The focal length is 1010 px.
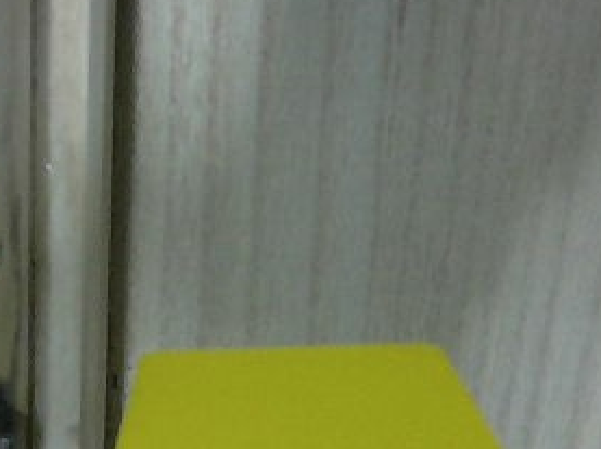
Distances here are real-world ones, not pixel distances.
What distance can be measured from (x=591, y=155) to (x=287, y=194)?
0.205 ft

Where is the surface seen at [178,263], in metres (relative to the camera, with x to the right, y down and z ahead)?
(-0.025, 0.008, 0.209)

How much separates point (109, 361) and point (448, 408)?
92mm

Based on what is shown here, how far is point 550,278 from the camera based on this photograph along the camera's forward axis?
0.217 m

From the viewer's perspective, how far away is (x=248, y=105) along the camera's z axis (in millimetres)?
201

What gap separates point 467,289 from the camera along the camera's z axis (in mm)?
216

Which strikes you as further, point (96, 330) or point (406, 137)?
point (406, 137)

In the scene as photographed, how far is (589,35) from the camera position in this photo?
0.204 metres

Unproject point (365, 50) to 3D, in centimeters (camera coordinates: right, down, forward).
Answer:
(1.3, -3.4, 20.1)

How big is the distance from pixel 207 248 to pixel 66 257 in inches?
1.80

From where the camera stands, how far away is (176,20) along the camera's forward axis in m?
0.196

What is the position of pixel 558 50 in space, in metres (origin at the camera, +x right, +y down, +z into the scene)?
(0.051, -0.034, 0.204)

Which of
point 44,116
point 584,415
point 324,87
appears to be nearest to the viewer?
point 44,116

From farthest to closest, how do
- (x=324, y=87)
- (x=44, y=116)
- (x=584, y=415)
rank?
(x=584, y=415) > (x=324, y=87) > (x=44, y=116)

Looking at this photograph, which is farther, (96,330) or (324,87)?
(324,87)

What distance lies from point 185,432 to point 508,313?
0.329 ft

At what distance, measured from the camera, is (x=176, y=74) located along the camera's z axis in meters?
0.198

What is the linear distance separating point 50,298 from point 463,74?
0.093 metres

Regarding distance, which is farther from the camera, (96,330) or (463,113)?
(463,113)

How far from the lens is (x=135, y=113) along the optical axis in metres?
0.199

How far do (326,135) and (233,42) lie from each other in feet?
0.087

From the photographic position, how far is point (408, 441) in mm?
136

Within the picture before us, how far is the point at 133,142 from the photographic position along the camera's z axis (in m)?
0.201
